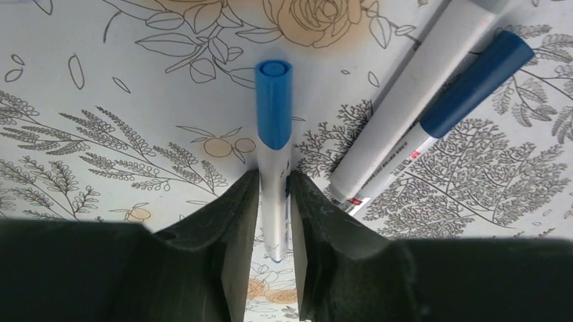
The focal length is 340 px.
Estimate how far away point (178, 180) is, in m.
0.148
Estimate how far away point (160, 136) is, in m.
0.129
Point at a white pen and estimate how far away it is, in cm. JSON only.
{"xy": [272, 70], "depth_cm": 10.7}
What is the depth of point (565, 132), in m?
0.147
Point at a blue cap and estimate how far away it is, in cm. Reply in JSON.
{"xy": [506, 55], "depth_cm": 10.5}
